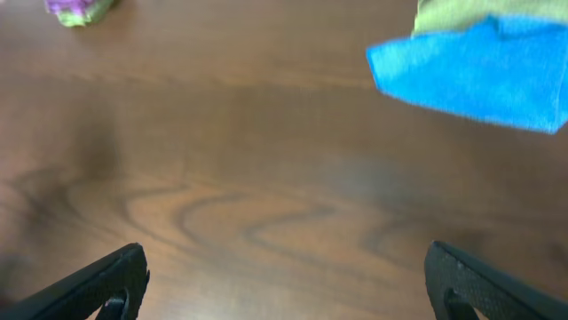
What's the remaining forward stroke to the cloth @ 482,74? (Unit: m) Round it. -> 0.29 metres
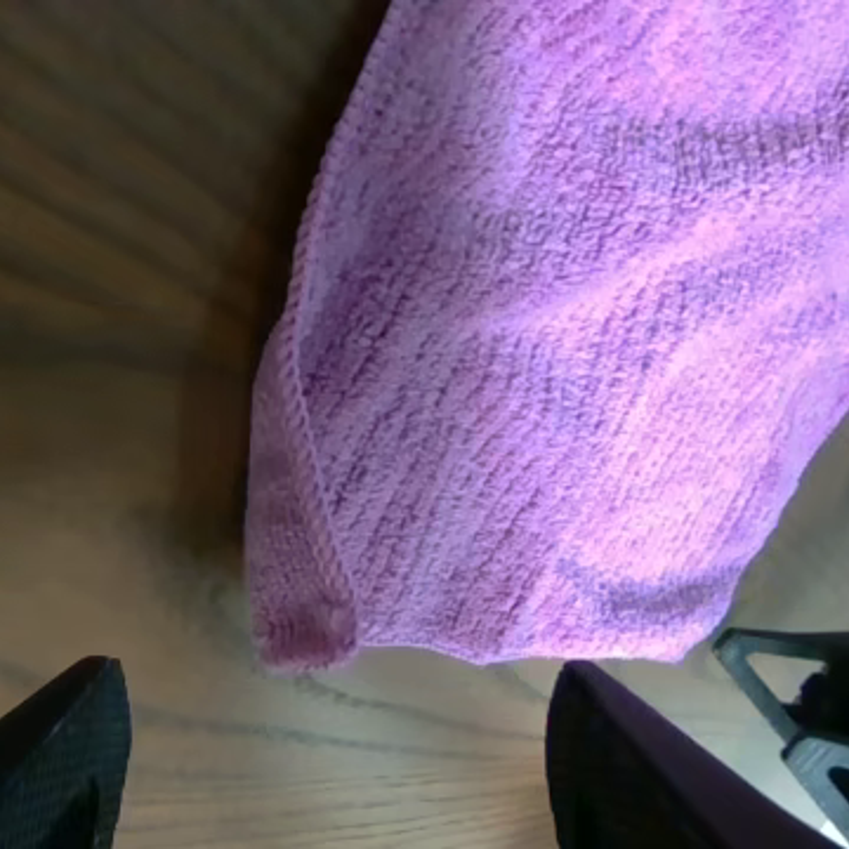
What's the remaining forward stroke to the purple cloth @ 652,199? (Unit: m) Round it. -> 0.11 metres
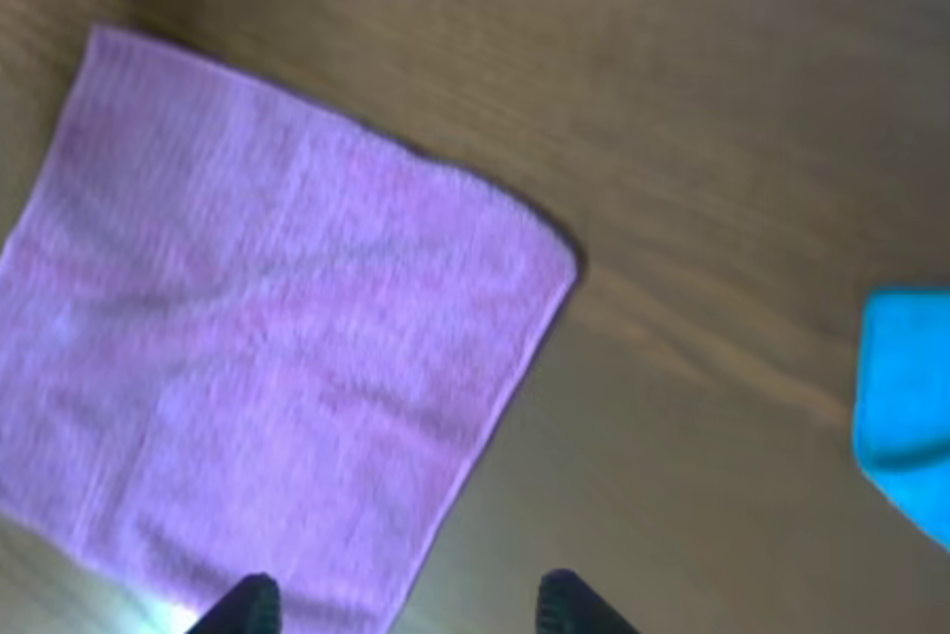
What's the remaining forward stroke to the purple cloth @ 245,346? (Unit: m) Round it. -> 0.27 metres
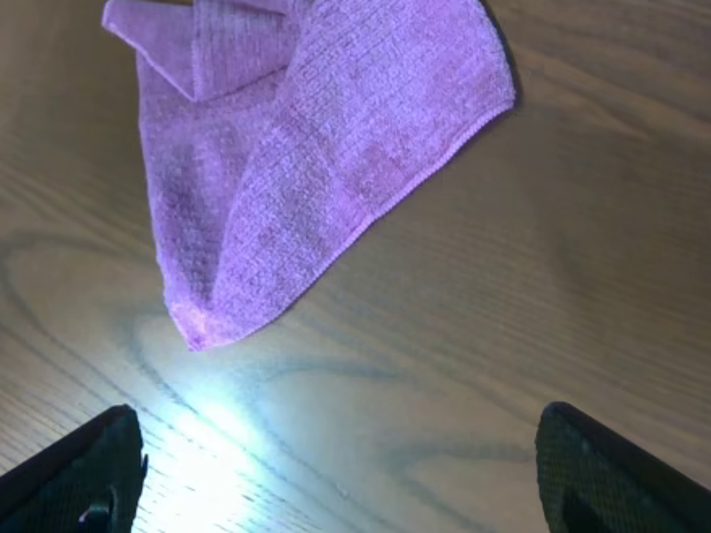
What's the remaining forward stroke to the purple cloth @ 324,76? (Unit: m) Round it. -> 0.27 metres
